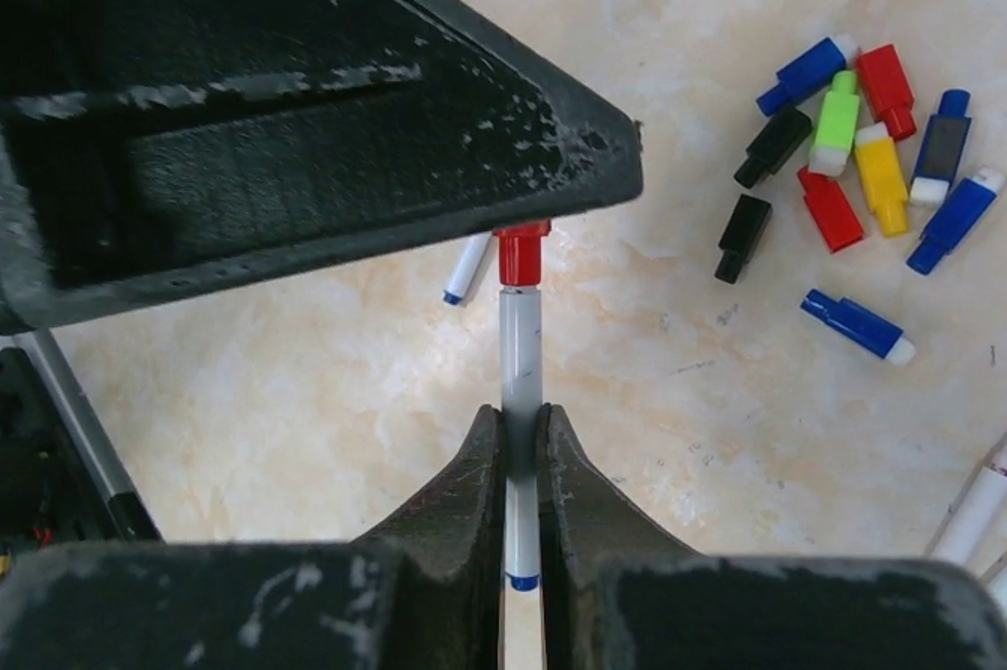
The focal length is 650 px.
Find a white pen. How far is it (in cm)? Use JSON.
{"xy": [968, 523], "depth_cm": 21.5}
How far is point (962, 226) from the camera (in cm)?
21.9
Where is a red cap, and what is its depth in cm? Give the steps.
Position in the image: (825, 200)
Edge pixels: (812, 172), (849, 245)
Span in pixels = sqrt((849 - 812)^2 + (245 - 172)^2) = 82 px
True span: about 3.1 cm
Depth = focal length * true span / span in pixels = 650 * 3.1 / 82 = 24.6 cm
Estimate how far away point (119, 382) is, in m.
0.410
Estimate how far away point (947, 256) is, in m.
0.230
